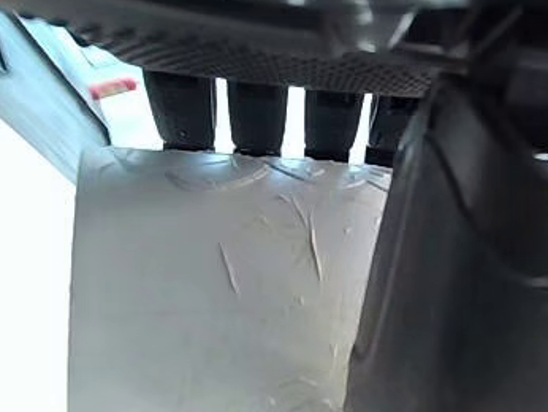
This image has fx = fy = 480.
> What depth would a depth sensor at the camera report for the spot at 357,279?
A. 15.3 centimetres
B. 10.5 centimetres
B. 10.5 centimetres
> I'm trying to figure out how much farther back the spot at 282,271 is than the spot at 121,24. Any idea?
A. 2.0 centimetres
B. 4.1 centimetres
B. 4.1 centimetres
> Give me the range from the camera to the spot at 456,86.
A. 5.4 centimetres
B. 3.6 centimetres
A. 5.4 centimetres
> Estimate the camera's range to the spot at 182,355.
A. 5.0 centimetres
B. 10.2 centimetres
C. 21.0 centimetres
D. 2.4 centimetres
B. 10.2 centimetres
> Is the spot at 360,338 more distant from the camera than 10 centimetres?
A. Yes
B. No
B. No
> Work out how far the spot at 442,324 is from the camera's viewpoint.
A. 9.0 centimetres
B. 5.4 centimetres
B. 5.4 centimetres
